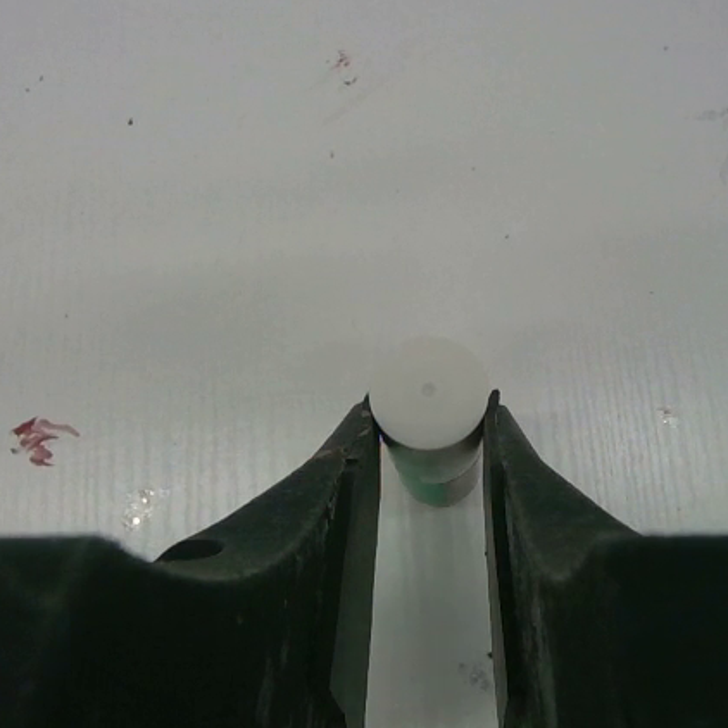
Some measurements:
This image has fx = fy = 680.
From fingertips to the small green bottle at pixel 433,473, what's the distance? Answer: 1.1 centimetres
